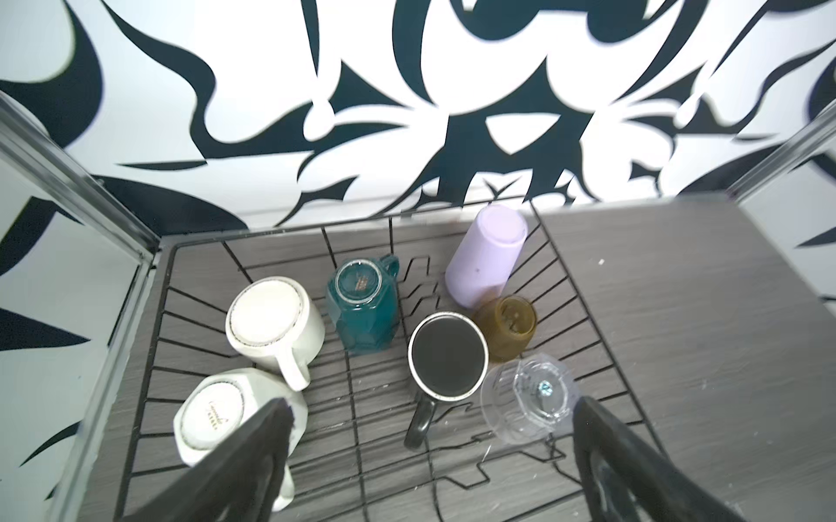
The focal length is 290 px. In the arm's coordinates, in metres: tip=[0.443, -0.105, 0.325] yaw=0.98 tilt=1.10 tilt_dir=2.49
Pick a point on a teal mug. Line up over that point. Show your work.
Teal mug: at (361, 292)
Going straight down, the gripper lands at: (400, 459)
Error right in the picture ≈ -0.047 m
Error up in the picture ≈ 0.124 m
Picture right, in the arm's axes = (cos(yaw), sin(yaw)) = (cos(0.98), sin(0.98)) = (0.557, 0.830)
Picture up, in the arm's axes = (-sin(yaw), cos(yaw)) = (-0.830, 0.557)
Move = error right · picture right + error up · picture up = -0.047 · (0.557, 0.830) + 0.124 · (-0.830, 0.557) = (-0.129, 0.030) m
Target = tip + move = (0.443, -0.105) + (-0.129, 0.030) = (0.314, -0.075) m
Length of the move = √((-0.129)² + 0.030²) = 0.132 m
Already lined up (within 0.02 m)? 0.132 ≥ 0.02, so no
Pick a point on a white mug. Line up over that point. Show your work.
White mug: at (274, 319)
Going straight down, the gripper lands at: (400, 459)
Error right in the picture ≈ -0.134 m
Error up in the picture ≈ 0.106 m
Picture right, in the arm's axes = (cos(yaw), sin(yaw)) = (cos(0.98), sin(0.98)) = (0.557, 0.830)
Picture up, in the arm's axes = (-sin(yaw), cos(yaw)) = (-0.830, 0.557)
Move = error right · picture right + error up · picture up = -0.134 · (0.557, 0.830) + 0.106 · (-0.830, 0.557) = (-0.163, -0.052) m
Target = tip + move = (0.443, -0.105) + (-0.163, -0.052) = (0.280, -0.157) m
Length of the move = √((-0.163)² + (-0.052)²) = 0.171 m
Already lined up (within 0.02 m)? 0.171 ≥ 0.02, so no
